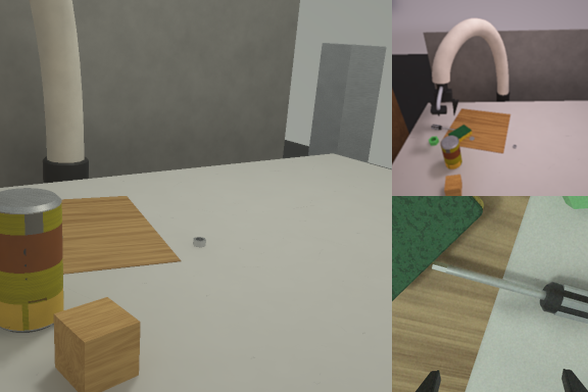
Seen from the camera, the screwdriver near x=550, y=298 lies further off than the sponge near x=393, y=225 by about 0.028m.
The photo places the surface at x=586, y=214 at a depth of 0.174m.
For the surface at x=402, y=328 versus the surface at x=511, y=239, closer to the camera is the surface at x=511, y=239.
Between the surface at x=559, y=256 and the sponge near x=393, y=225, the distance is 0.113m.
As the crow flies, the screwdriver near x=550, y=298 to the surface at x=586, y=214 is 0.062m.
